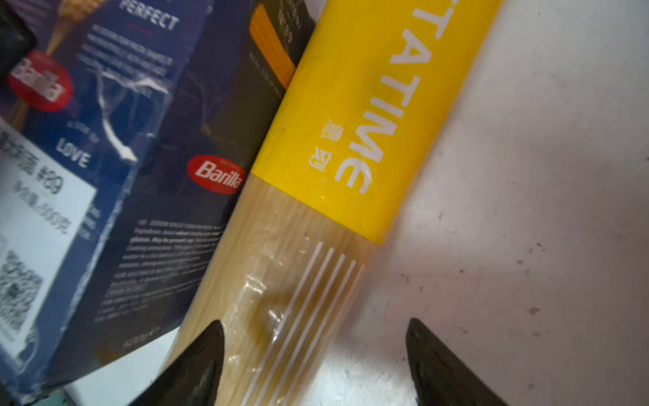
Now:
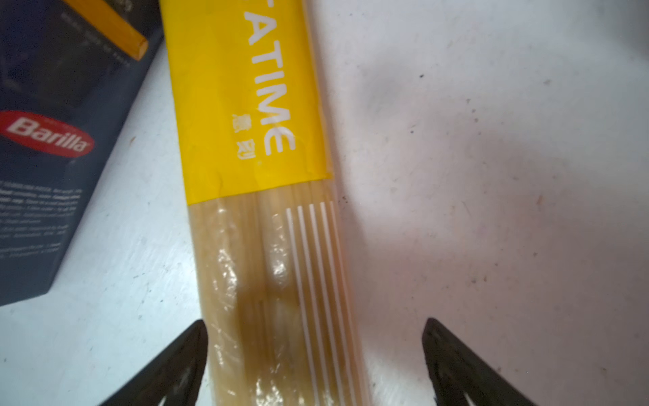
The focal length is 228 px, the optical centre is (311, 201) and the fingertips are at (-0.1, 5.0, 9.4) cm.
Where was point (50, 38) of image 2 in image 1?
[238, 79]
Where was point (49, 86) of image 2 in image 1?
[229, 127]
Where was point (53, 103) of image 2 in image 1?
[229, 143]
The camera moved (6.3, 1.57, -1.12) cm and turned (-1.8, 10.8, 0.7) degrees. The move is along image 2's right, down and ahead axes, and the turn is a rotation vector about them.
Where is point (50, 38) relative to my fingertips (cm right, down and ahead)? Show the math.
In image 1: (238, 79)
Lens distortion: small
With the camera's turn undone = (238, 79) rotated by (1.8, -10.8, -0.7) degrees = (183, 60)
Parallax in x = 183 - 50 = 133 px
Pixels from centre = 183 - 311 = -128 px
Depth = (focal length × move right - pixels from centre × move ahead) / parallax = (228 × 6.3 - (-128) × (-1.12)) / 133 = (1436.4 - 143.36) / 133 = 1293.04 / 133 = 9.7 cm
Right of the camera ≈ -11.1 cm
Down from the camera ≈ -6.6 cm
From the fingertips = (right, down, depth) - fingertips = (-11.1, -6.6, 9.7) - (-0.1, 5.0, 9.4) = (-11.0, -11.6, 0.3) cm
Would closing now pinch that exact spot? no
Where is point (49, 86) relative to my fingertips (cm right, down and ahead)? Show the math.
In image 1: (229, 127)
Lens distortion: small
With the camera's turn undone = (229, 127) rotated by (1.8, -10.8, -0.7) degrees = (174, 113)
Parallax in x = 174 - 49 = 125 px
Pixels from centre = 174 - 311 = -137 px
Depth = (focal length × move right - pixels from centre × move ahead) / parallax = (228 × 6.3 - (-137) × (-1.12)) / 125 = (1436.4 - 153.44) / 125 = 1282.96 / 125 = 10.3 cm
Right of the camera ≈ -11.9 cm
Down from the camera ≈ -4.9 cm
From the fingertips = (right, down, depth) - fingertips = (-11.9, -4.9, 10.3) - (-0.1, 5.0, 9.4) = (-11.8, -9.9, 0.9) cm
Would closing now pinch that exact spot? no
